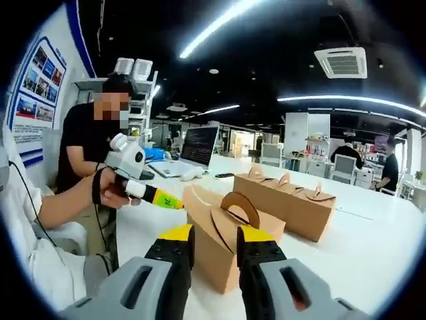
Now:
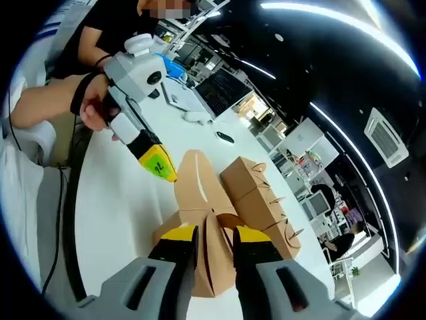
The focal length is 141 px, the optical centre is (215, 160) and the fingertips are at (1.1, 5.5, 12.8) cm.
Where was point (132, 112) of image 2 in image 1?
[136, 179]
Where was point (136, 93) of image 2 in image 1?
[134, 171]
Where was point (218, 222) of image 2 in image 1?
[222, 209]
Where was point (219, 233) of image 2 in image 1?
[227, 215]
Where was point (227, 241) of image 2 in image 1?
[239, 219]
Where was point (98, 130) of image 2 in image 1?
[119, 207]
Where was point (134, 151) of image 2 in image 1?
[148, 199]
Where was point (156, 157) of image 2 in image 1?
[162, 195]
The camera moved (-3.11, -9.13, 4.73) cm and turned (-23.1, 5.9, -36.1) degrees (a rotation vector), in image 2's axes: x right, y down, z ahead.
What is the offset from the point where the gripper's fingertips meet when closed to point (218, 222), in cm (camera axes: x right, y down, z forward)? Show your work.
Match in image 1: (222, 209)
Lens distortion: small
Without the rotation = (222, 209) rotated by (23.1, -5.9, 36.1) degrees = (196, 145)
Parallax in y = 145 - 222 = -77 px
Pixels from centre = 145 - 160 = -15 px
Depth = (focal length * move down - pixels from centre * move ahead) / parallax = (141 * (-9.13) - (-15) * 4.73) / (-77) = (-1287.33 - (-70.95)) / (-77) = -1216.38 / (-77) = 15.8 cm
Right of the camera: about 0.3 cm
Down from the camera: about 7.4 cm
From the fingertips = (right, down, depth) - fingertips = (0.3, 7.4, 15.8) - (1.1, 5.5, 12.8) = (-0.8, 1.9, 3.0) cm
Between the fingers? no
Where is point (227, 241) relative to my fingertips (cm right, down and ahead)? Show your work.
Match in image 1: (239, 219)
Lens distortion: too large to triangulate
Depth by eye: about 13.7 cm
Right of the camera: about 1.3 cm
Down from the camera: about 8.9 cm
From the fingertips = (right, down, depth) - fingertips = (1.3, 8.9, 13.7) - (1.1, 5.5, 12.8) = (0.2, 3.4, 0.9) cm
Between the fingers? no
